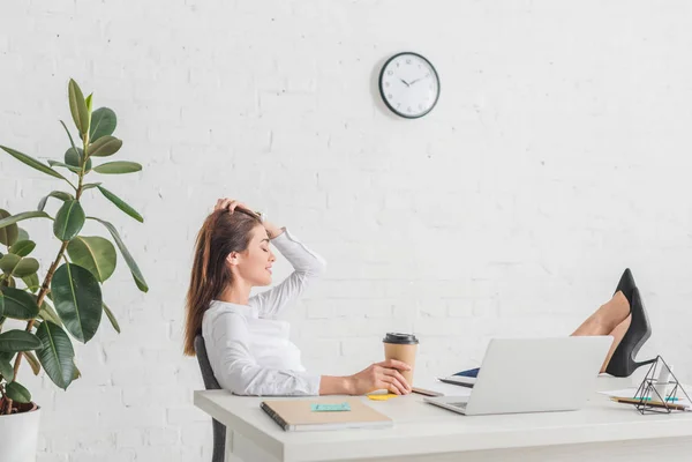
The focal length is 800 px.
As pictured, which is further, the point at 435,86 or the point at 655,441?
the point at 435,86

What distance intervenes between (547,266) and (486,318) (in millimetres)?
375

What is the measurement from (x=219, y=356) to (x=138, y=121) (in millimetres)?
1344

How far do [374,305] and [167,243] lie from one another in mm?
876

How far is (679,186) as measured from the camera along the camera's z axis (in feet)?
12.4

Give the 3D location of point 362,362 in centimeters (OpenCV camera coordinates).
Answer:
(7, 53, 326)

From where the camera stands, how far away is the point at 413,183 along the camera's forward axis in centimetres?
336

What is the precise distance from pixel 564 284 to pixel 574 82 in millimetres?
919

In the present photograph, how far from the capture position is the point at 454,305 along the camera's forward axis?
3418mm

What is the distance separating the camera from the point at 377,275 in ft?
10.8

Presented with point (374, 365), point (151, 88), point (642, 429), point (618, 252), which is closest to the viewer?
point (642, 429)

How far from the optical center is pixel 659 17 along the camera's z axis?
3.78 meters

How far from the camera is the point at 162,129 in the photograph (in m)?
3.02

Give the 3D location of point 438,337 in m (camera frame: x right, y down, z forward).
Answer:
(0.39, 0.45, 3.39)

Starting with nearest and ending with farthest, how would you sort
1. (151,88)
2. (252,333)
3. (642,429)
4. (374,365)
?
(642,429) → (374,365) → (252,333) → (151,88)

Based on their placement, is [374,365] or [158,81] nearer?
[374,365]

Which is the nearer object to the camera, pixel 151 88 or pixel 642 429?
pixel 642 429

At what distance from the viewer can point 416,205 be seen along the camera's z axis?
337 cm

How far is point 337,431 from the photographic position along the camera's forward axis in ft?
4.47

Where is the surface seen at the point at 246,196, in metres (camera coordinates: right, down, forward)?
(-0.39, -0.13, 3.12)

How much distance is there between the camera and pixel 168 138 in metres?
3.03

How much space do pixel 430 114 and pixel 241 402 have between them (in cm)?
199

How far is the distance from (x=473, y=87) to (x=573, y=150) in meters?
0.57
